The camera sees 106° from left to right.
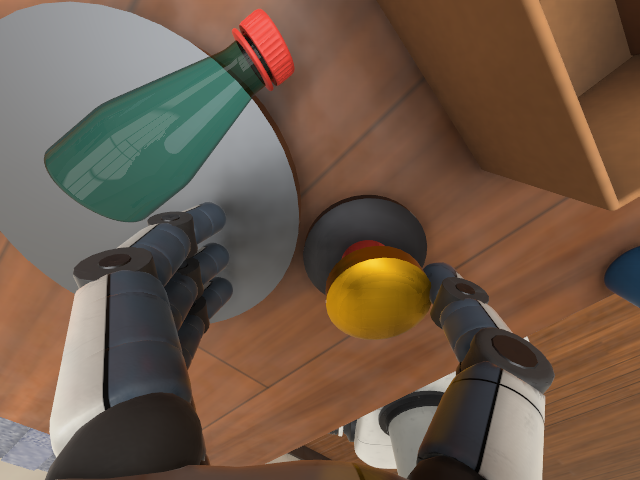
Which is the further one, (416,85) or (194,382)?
(194,382)

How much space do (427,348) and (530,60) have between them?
21.9cm

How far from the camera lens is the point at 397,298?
12.0 cm

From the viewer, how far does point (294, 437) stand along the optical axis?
0.964 ft

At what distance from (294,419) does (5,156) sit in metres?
0.321

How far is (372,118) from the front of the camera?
0.444ft

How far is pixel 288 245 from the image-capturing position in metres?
0.147

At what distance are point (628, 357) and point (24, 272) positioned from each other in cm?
229.0

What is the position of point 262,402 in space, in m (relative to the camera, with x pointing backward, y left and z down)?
(-0.260, 0.063, 0.177)

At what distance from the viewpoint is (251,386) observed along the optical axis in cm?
24.8

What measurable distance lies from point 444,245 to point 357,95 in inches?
4.55

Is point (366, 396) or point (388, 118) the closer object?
point (388, 118)

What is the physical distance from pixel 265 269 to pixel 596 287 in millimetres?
257

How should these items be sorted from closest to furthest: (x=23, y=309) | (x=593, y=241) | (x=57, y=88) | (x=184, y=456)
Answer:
(x=184, y=456), (x=57, y=88), (x=593, y=241), (x=23, y=309)

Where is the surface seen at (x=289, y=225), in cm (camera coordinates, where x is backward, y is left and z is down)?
(-14.1, 1.8, -0.9)

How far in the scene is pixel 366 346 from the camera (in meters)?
0.220

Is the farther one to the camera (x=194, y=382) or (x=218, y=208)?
(x=194, y=382)

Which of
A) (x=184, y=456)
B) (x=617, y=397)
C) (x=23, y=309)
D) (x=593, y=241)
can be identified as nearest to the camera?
(x=184, y=456)

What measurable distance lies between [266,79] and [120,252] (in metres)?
0.082

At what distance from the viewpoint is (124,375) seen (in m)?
0.039

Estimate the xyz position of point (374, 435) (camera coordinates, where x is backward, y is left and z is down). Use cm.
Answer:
(-60.5, -13.8, 49.4)

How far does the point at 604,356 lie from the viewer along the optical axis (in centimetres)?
129.7

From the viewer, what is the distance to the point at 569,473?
1.936m
